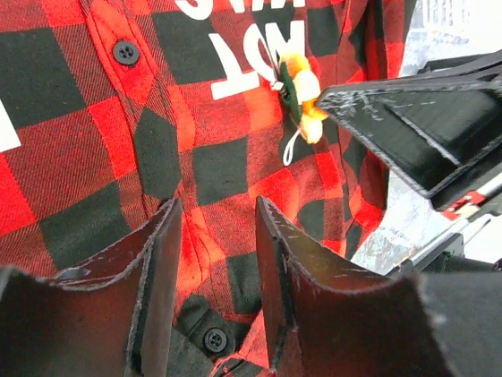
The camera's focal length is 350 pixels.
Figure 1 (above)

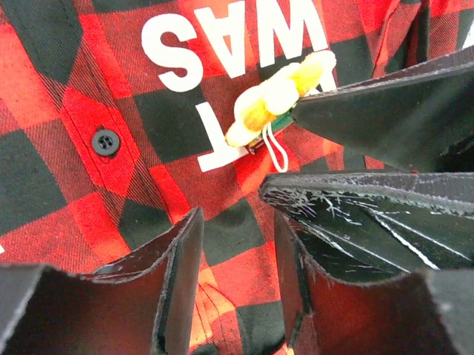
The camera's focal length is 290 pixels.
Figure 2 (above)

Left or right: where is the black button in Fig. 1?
Left
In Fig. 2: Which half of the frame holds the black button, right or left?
Left
